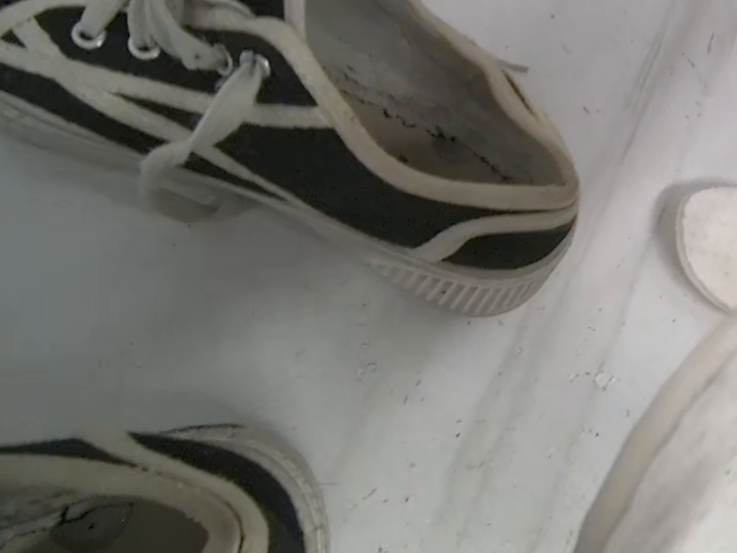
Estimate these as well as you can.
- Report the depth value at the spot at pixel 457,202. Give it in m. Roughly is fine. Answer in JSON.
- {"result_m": 0.21}
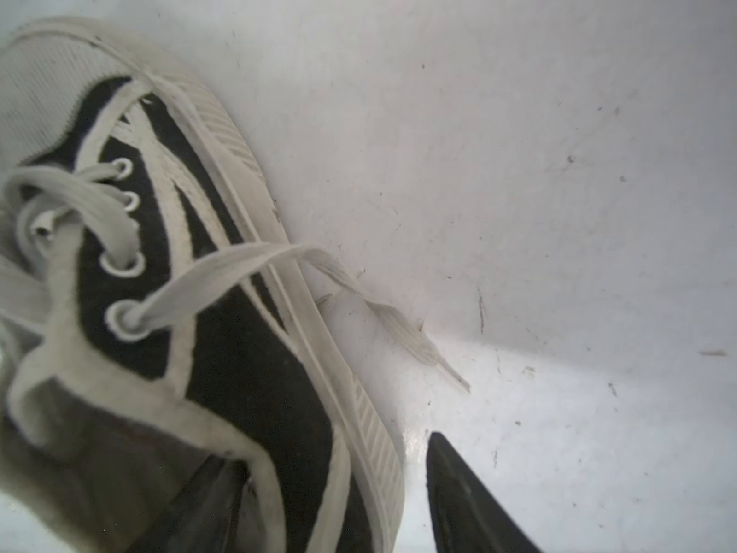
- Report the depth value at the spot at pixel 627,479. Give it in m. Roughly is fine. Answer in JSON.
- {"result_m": 0.13}
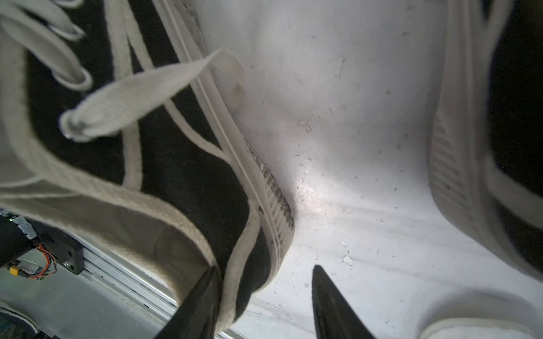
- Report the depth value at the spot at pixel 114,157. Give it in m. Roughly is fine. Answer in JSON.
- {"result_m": 0.07}
